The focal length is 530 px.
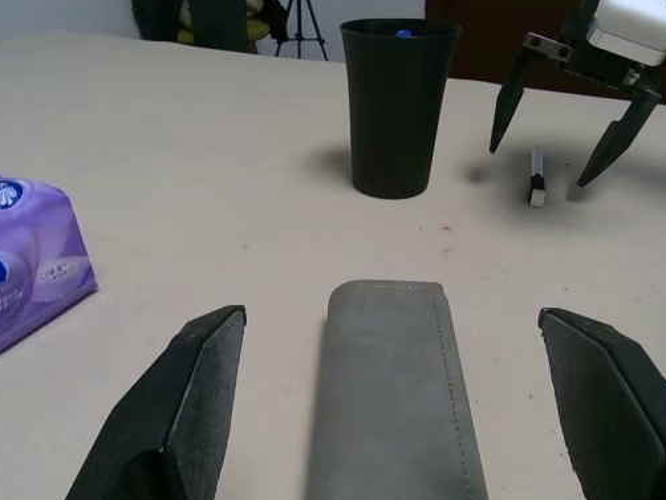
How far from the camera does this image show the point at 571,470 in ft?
0.626

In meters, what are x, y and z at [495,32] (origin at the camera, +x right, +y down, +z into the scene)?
(0.644, -0.862, 2.070)

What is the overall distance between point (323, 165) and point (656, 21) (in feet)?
0.849

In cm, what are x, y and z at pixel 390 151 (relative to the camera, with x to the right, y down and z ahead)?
(4.1, -6.9, 36.9)

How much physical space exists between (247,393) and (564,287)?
18.6cm

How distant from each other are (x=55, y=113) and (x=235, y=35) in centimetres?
117.6

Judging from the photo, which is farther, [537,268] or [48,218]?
[537,268]

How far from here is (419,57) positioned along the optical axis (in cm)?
33.0

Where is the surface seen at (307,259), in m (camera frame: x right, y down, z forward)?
(-0.016, 0.006, 0.320)

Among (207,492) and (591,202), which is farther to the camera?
(591,202)

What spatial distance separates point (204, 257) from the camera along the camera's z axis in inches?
12.67

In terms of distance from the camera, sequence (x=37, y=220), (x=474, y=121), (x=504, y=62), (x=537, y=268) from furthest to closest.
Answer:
(x=504, y=62), (x=474, y=121), (x=537, y=268), (x=37, y=220)

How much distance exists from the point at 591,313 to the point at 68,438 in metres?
0.254

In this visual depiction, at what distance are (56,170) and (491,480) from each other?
41.3 cm

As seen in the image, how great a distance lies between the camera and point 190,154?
0.470 metres

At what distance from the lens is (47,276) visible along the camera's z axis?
10.16 inches

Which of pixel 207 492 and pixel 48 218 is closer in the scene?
pixel 207 492

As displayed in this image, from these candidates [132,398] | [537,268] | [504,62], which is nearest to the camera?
[132,398]

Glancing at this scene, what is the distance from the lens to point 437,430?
17.6 cm

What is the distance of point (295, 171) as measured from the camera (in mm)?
438

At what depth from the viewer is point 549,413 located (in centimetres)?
21.5

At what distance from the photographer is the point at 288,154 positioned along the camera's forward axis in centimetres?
47.0

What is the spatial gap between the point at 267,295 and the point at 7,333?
4.95 inches
